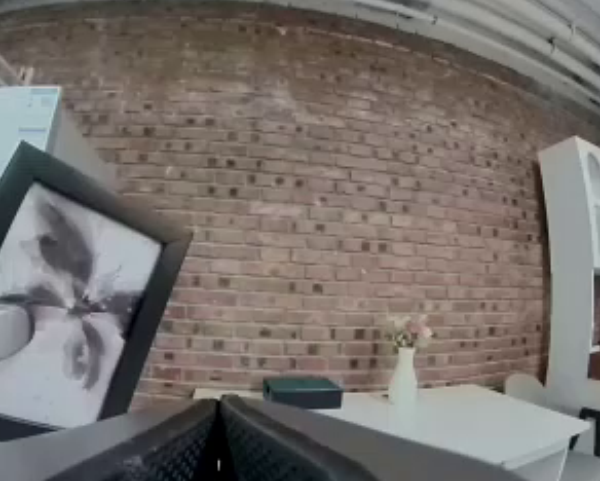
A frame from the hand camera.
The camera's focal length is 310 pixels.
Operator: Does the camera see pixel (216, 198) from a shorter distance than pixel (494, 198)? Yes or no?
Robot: Yes.
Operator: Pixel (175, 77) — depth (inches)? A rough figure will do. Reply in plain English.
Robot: Pixel (175, 77) is at a depth of 48 in.
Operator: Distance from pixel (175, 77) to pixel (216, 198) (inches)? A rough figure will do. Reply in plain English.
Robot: Pixel (216, 198) and pixel (175, 77) sit about 24 in from each other.
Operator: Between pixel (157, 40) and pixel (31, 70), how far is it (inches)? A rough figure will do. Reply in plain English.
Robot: The vector from pixel (31, 70) to pixel (157, 40) has a length of 24 in.
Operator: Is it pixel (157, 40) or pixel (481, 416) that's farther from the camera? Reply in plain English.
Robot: Of pixel (157, 40) and pixel (481, 416), the one farther from the camera is pixel (157, 40).
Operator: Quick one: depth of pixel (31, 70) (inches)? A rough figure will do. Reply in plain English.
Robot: Pixel (31, 70) sits 38 in from the camera.
